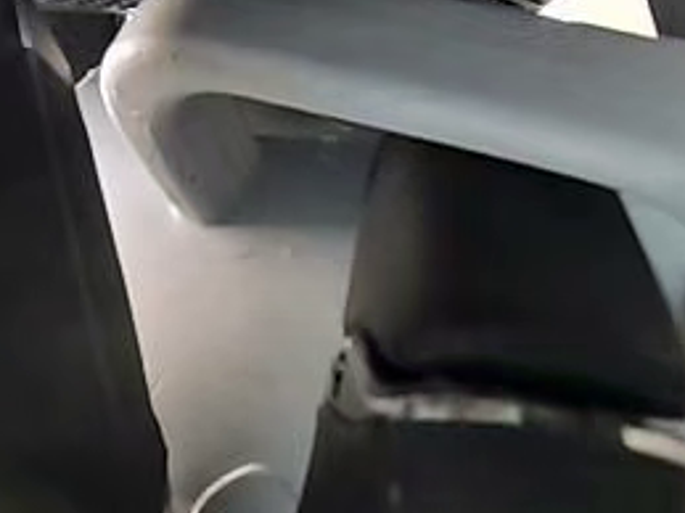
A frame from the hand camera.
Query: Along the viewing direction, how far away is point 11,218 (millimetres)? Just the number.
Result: 55
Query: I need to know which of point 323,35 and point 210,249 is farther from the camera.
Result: point 210,249
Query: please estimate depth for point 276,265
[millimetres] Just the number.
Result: 91
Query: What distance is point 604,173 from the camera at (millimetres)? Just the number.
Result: 64
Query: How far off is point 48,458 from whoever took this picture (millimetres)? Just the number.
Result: 60
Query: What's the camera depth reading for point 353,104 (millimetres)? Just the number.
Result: 64
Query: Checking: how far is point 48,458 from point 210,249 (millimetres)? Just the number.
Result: 36
